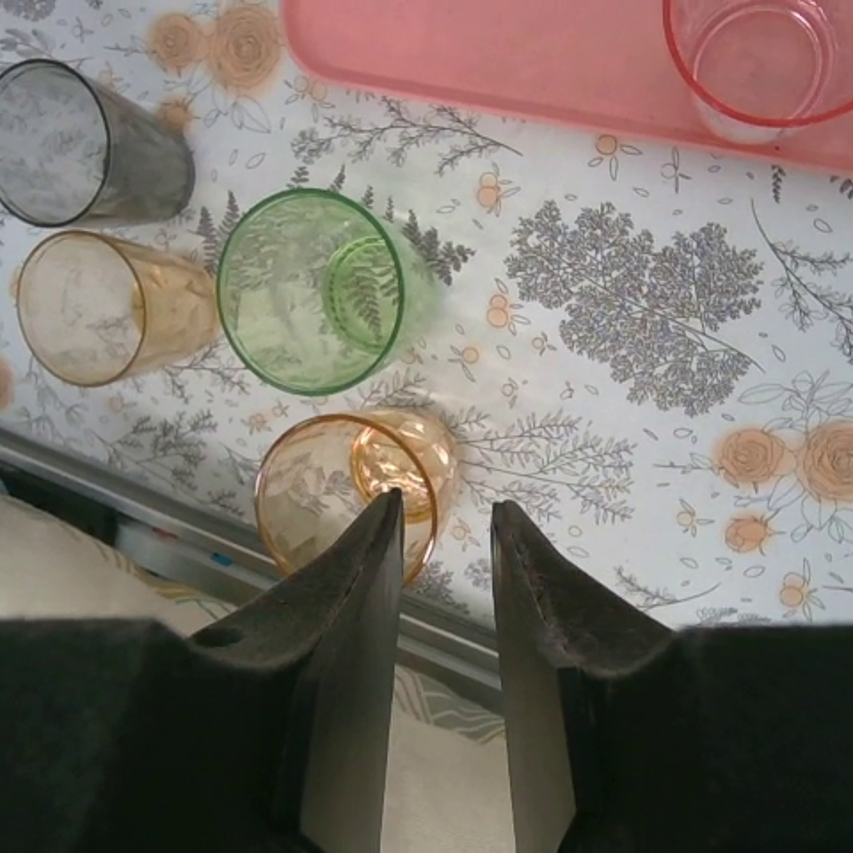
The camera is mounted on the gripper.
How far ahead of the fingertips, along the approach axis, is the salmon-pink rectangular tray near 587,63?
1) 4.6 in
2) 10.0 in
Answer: 2
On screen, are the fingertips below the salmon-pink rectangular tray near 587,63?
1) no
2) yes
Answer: 2
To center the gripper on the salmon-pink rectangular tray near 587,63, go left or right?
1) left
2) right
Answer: 2
